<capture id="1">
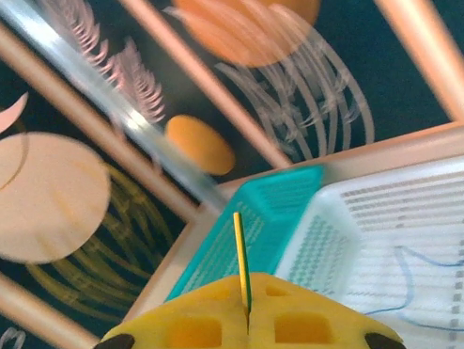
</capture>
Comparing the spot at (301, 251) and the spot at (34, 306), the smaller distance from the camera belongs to the spot at (301, 251).
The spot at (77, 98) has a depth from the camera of 31.4 inches.
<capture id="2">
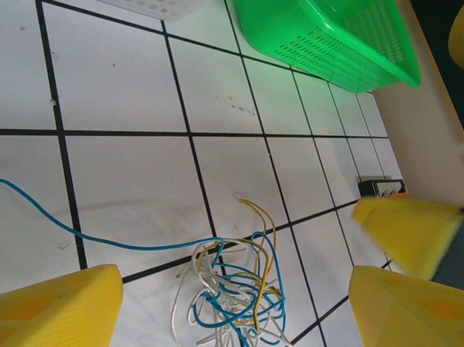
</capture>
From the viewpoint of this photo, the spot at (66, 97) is 7.5 inches away.
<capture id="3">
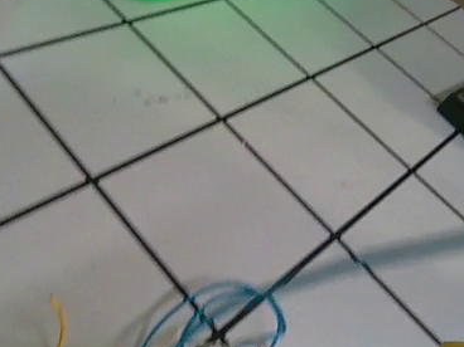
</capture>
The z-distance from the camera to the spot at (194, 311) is 9.1 inches.
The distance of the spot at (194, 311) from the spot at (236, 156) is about 4.2 inches.
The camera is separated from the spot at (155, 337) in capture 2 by 7.2 inches.
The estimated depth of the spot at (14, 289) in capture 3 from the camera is 8.1 inches.
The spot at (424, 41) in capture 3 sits 19.2 inches from the camera.
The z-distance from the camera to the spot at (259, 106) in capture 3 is 13.4 inches.
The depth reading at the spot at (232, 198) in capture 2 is 10.2 inches.
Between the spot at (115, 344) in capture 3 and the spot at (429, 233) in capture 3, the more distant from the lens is the spot at (429, 233) in capture 3.
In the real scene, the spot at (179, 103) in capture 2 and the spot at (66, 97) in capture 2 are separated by 3.6 inches, point to point.
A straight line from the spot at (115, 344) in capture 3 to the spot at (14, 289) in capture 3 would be 1.9 inches long.
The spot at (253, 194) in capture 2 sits 11.0 inches from the camera.
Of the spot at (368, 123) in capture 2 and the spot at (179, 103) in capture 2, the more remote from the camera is the spot at (368, 123) in capture 2.
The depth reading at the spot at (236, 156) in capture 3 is 11.9 inches.
